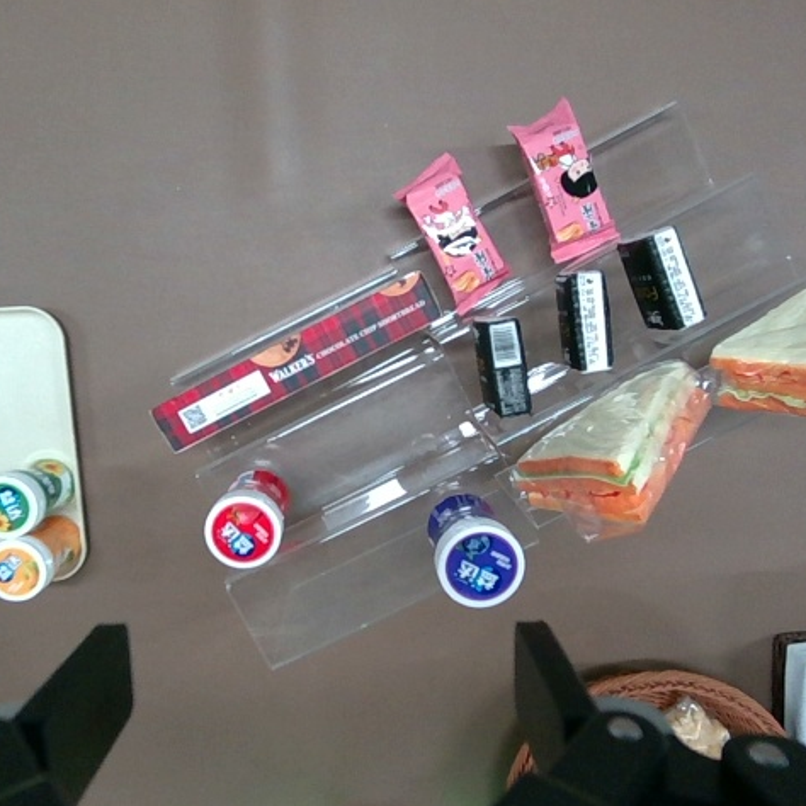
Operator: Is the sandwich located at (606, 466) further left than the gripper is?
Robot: no
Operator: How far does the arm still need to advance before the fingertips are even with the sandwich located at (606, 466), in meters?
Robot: approx. 0.226 m
